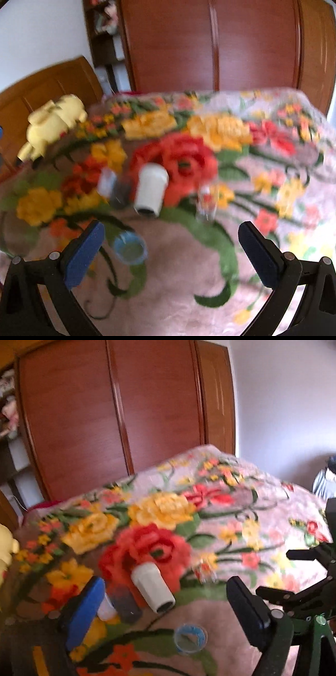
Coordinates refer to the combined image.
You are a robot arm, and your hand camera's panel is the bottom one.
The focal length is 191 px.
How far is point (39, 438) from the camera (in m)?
0.83
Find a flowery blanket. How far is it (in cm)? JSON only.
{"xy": [225, 516], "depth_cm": 81.6}
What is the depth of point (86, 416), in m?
0.92
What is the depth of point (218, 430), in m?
1.83
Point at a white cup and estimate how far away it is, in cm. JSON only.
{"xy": [153, 587], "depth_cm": 48.1}
